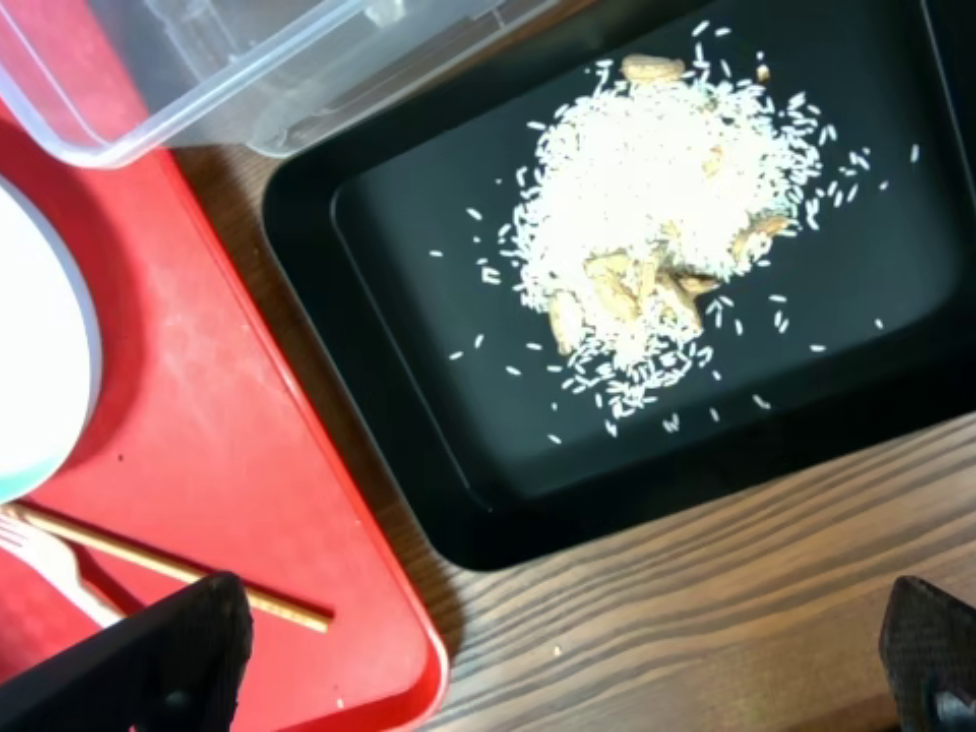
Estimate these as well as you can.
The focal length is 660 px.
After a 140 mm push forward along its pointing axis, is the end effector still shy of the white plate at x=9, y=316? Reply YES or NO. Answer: YES
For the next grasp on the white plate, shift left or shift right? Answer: Left
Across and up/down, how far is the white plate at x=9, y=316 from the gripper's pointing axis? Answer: Left: 263 mm, down: 36 mm
